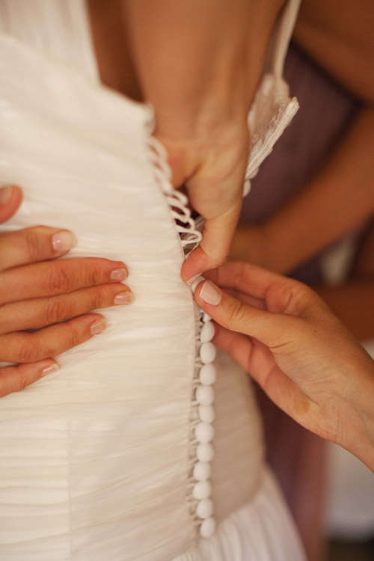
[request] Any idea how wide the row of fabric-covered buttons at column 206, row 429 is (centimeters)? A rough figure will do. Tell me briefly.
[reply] About 1 cm, judging by the image.
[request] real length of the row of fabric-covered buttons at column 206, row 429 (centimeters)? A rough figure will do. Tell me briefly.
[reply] Around 16 cm, longest side.
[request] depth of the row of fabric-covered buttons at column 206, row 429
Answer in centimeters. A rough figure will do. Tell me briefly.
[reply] Roughly 34 cm.
